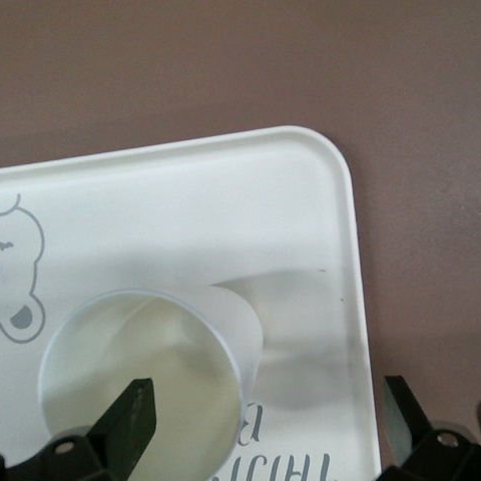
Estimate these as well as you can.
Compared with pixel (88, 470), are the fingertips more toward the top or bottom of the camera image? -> top
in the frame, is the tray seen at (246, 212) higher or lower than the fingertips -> higher
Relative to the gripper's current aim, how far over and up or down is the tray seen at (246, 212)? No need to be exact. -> 2cm to the left / 7cm up
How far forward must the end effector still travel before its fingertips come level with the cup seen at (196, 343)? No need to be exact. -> 5cm
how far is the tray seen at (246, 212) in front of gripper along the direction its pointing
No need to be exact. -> 6cm
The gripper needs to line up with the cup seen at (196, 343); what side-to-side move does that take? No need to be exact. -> 4cm to the left
